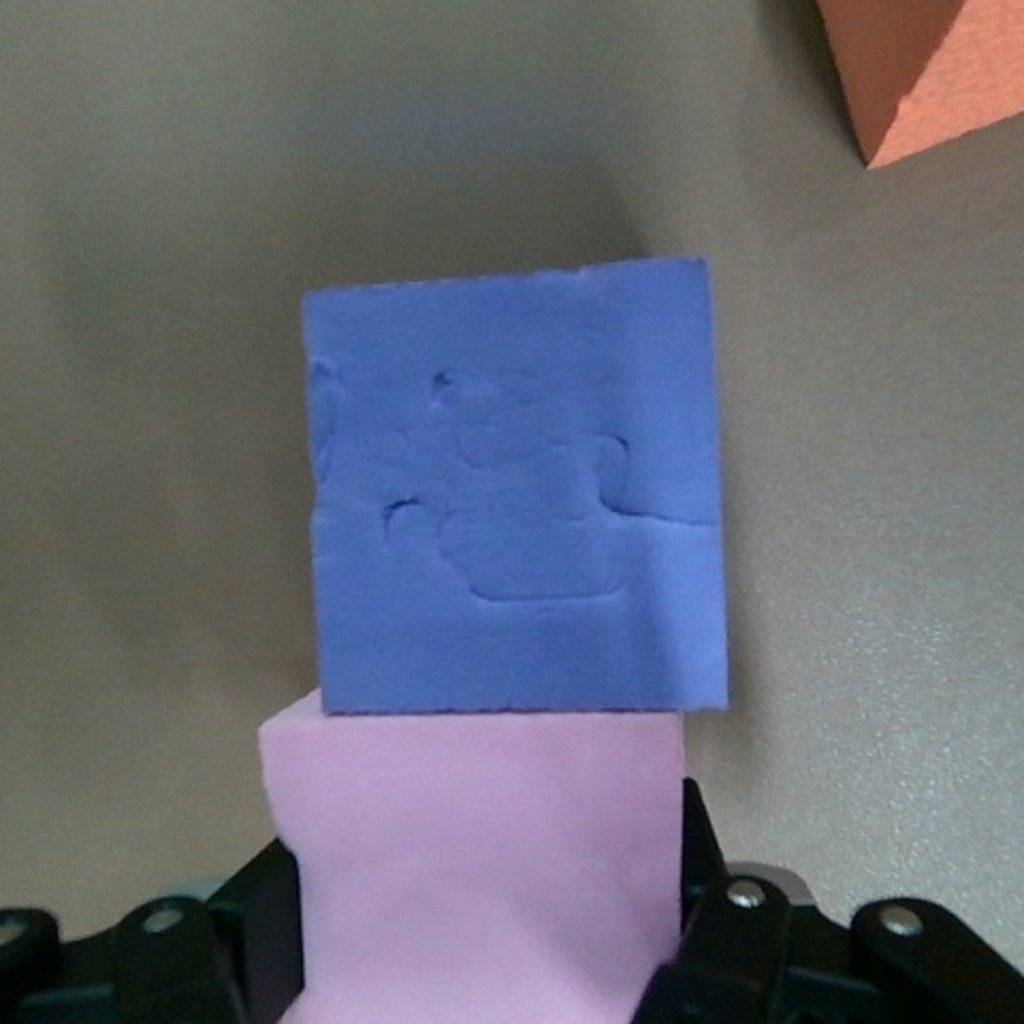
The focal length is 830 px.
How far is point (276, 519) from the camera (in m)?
0.182
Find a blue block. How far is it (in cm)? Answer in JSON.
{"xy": [517, 523], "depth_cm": 11.2}
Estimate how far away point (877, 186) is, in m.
0.162
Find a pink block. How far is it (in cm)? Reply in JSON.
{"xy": [487, 858], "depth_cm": 11.4}
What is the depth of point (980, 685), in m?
0.162
